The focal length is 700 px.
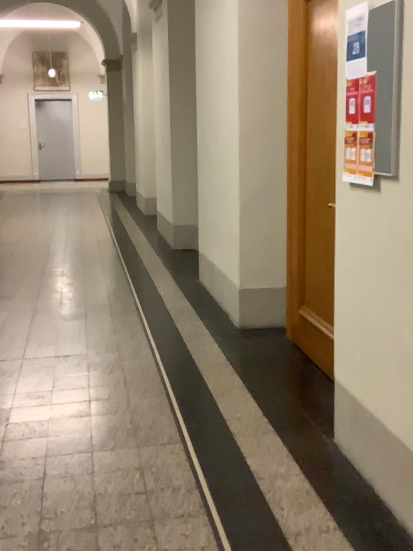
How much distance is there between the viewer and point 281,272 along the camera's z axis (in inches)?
192

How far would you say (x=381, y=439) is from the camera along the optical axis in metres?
2.74

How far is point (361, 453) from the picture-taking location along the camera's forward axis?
292 cm

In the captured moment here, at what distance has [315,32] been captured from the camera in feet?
12.8

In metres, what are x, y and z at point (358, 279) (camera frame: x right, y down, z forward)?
(0.62, 0.02, 2.90)

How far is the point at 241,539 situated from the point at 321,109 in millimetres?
2408

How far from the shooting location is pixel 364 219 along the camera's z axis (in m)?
2.79

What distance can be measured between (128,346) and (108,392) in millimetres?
785

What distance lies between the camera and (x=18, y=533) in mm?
2548

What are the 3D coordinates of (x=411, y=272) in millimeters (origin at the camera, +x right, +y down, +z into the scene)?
(696, -10, 2397)

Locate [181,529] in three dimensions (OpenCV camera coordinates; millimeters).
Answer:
(-88, 894, 2556)

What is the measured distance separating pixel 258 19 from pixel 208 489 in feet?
10.4

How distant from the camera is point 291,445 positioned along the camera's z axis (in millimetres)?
3179

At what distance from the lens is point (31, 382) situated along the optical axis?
397cm

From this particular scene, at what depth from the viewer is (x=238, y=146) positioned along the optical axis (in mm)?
4845
